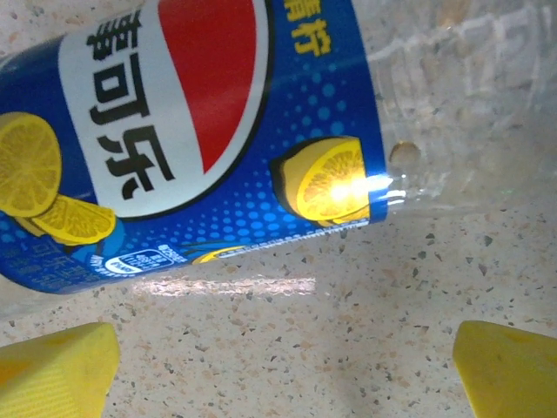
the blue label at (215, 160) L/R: left
